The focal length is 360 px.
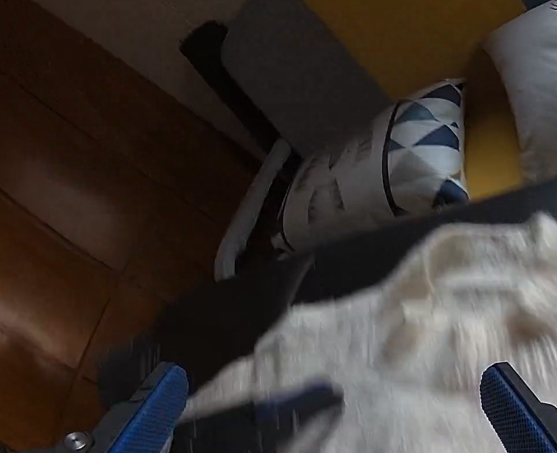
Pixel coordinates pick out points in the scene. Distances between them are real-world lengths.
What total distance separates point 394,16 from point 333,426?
0.698m

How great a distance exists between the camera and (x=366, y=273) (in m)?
0.316

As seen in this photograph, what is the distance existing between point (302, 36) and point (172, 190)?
0.847 meters

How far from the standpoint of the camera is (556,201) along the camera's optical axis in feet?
0.609

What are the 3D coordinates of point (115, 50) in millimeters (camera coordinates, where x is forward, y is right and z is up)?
(1275, -714, 752)

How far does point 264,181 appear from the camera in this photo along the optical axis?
95.8cm

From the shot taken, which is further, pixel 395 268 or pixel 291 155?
pixel 291 155

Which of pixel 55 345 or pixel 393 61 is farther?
pixel 55 345

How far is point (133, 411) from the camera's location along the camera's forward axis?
8.2cm

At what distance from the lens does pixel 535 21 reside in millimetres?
366

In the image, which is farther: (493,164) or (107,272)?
(107,272)

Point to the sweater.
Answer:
(535, 374)

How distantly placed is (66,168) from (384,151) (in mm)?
1145

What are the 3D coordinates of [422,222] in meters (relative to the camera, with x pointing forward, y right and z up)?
(0.294, 0.126, 0.005)

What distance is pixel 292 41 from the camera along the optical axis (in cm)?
76.6

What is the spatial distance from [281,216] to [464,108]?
45.1cm

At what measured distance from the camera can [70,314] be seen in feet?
3.541

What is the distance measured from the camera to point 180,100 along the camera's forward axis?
4.687 ft
